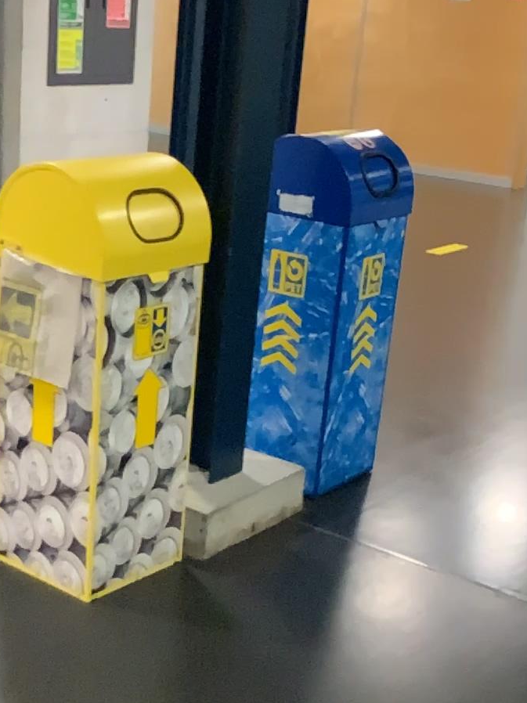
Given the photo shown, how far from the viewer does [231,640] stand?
9.71 feet

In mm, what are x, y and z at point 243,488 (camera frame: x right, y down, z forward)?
(-59, 404, 3705)

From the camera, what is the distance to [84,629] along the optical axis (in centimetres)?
295

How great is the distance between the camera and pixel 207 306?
3442 millimetres

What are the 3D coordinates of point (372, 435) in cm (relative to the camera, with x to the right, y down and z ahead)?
(36, 28, 416)

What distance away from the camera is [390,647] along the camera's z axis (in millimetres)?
3001

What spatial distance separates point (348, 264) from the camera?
374 centimetres

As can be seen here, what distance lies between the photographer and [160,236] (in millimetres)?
2952

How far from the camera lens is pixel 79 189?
115 inches

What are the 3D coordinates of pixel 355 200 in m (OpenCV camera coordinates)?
(0.26, -0.43, 3.70)

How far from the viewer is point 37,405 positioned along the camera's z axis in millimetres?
3028

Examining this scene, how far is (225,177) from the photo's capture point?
3405 millimetres
